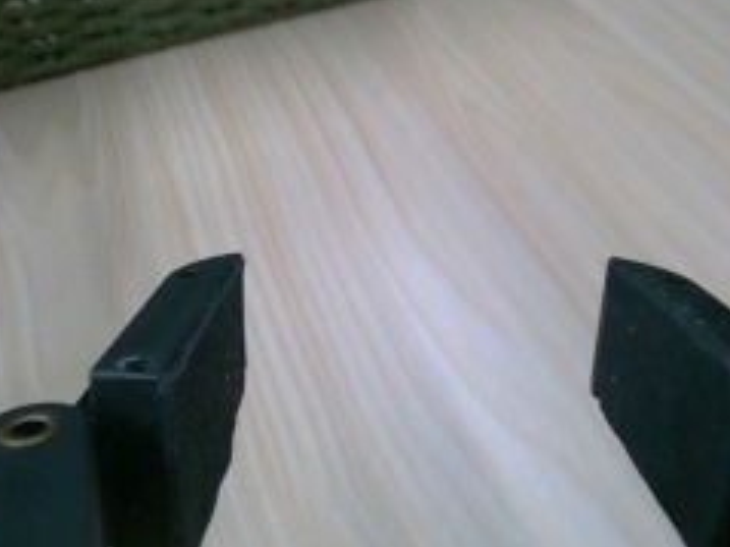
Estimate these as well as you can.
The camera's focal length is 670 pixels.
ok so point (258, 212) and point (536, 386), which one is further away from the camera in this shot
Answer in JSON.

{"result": "point (258, 212)"}

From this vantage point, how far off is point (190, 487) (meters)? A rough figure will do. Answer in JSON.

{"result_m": 0.07}

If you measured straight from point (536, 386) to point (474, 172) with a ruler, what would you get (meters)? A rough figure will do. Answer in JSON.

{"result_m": 0.09}

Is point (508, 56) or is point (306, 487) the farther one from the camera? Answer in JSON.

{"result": "point (508, 56)"}

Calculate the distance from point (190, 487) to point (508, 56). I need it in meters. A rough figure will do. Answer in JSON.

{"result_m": 0.28}

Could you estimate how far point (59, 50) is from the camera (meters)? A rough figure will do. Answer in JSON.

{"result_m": 0.29}

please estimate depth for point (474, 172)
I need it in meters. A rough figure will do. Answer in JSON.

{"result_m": 0.27}

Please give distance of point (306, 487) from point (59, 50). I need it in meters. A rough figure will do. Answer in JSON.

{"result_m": 0.23}

